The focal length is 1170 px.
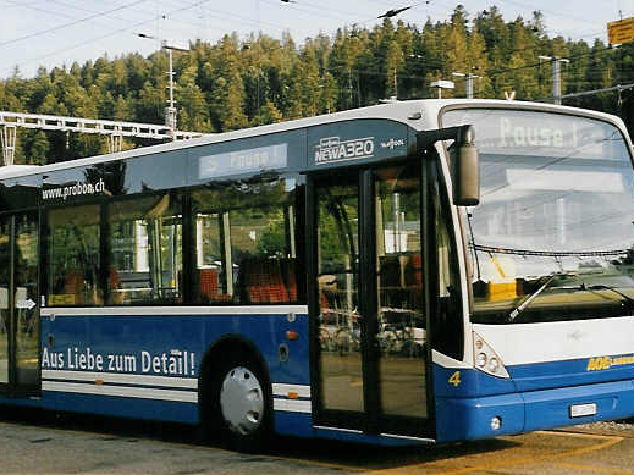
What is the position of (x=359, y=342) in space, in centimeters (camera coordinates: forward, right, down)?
(997, 36, 89)

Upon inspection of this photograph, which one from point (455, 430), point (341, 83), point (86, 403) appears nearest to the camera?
point (455, 430)

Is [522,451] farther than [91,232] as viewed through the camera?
No

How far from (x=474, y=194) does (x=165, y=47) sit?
25.3m

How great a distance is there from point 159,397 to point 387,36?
42831mm

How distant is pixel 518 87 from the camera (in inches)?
2043

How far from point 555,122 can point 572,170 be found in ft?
1.48

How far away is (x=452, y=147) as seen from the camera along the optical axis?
363 inches

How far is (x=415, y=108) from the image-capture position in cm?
968

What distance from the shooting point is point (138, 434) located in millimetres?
13297

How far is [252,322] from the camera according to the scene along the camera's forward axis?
11100 mm

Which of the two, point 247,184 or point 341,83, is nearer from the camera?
point 247,184

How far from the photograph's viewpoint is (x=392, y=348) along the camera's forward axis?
31.8ft

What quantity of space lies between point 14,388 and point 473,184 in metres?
7.99

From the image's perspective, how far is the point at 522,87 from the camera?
51.9m

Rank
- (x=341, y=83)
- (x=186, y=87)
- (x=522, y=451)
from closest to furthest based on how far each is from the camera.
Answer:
1. (x=522, y=451)
2. (x=341, y=83)
3. (x=186, y=87)

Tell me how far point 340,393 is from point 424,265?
4.96 ft

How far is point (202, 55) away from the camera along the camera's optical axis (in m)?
75.0

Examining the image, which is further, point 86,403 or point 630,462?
point 86,403

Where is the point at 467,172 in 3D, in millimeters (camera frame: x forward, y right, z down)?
(8896, 1138, -491)

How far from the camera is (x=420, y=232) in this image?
31.1 feet

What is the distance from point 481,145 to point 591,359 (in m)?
1.99

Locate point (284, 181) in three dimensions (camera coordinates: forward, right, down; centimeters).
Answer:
(1092, -31, -52)
